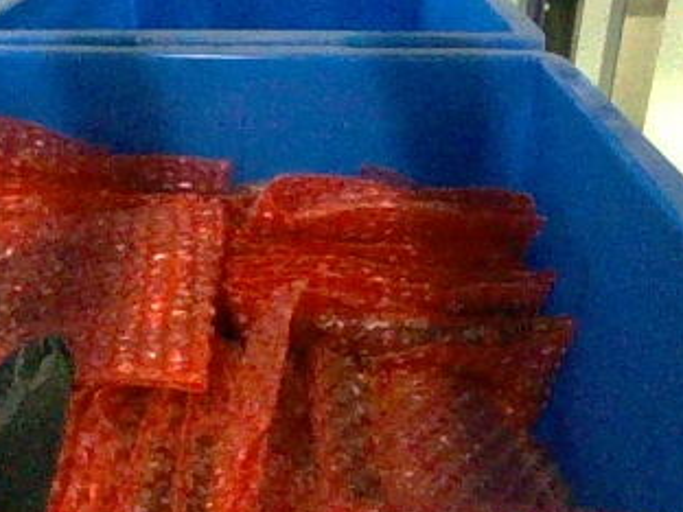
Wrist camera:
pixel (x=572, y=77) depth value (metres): 0.44
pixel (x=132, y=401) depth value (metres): 0.33
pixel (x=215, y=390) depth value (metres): 0.34
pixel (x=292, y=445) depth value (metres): 0.32
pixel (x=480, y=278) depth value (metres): 0.40
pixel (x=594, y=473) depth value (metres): 0.35
